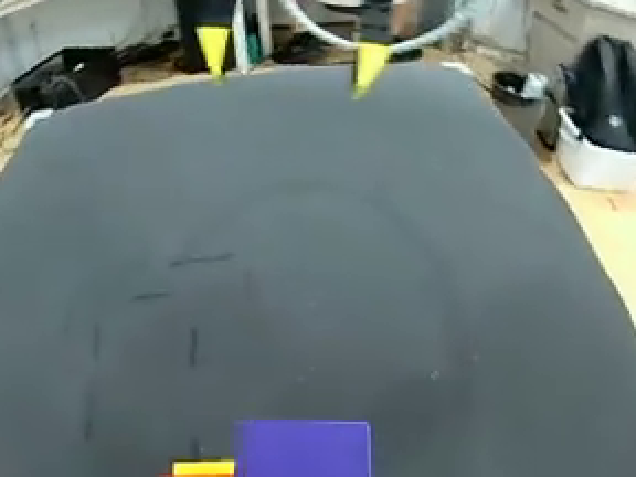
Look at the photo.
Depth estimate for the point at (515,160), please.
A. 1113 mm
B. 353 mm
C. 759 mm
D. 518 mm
D

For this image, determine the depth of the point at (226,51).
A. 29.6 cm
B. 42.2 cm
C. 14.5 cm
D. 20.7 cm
A

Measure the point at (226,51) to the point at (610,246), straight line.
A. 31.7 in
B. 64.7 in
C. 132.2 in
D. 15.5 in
B

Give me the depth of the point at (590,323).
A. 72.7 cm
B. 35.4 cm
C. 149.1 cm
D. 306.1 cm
B

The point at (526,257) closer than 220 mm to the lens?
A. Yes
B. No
B

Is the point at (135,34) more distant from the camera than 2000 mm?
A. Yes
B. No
A

